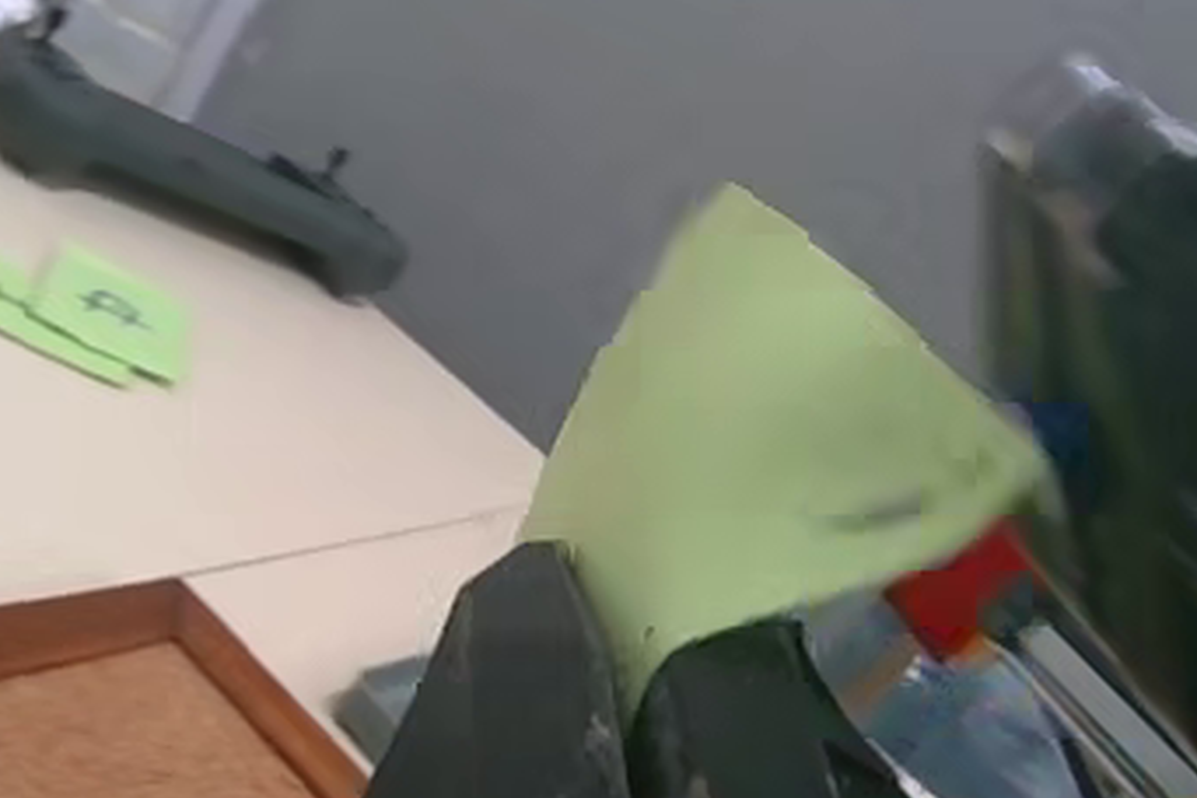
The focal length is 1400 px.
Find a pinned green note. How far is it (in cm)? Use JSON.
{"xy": [96, 302], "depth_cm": 50.6}
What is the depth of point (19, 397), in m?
0.416
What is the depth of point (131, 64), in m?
0.702
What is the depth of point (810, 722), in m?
0.069
